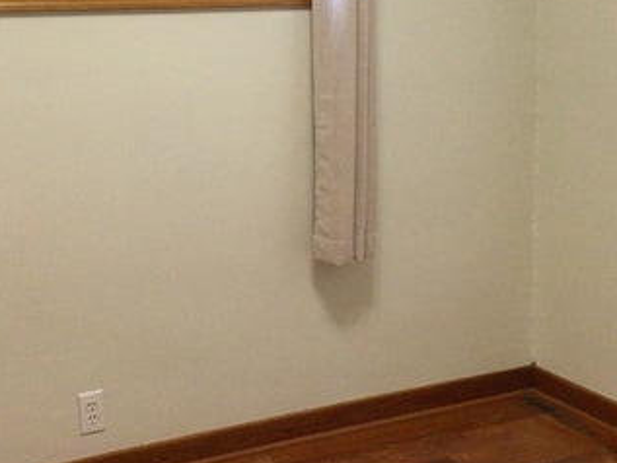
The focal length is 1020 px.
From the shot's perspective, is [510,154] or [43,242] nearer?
[43,242]

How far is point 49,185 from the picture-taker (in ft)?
8.20

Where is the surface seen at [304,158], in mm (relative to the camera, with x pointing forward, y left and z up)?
(2814, 11, 202)

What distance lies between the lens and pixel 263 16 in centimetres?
269

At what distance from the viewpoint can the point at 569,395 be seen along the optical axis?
127 inches

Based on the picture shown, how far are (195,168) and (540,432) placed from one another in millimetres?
1274

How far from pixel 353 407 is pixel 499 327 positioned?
563 mm

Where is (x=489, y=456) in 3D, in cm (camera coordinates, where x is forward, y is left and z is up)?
(289, -50, -62)

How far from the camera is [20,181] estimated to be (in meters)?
2.46

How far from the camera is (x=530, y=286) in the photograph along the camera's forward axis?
130 inches

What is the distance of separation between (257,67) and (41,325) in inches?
34.2

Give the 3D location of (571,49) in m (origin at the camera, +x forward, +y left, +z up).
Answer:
(3.02, -0.78, 0.54)

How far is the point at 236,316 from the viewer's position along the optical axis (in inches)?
111

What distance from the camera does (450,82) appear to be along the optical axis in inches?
119

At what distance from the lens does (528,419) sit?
3143mm

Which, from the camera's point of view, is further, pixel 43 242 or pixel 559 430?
pixel 559 430

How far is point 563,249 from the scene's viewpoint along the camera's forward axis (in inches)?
125

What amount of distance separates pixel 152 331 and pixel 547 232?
4.23 feet

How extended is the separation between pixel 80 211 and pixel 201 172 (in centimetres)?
34

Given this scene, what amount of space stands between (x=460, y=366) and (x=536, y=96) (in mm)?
869

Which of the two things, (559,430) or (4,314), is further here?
(559,430)
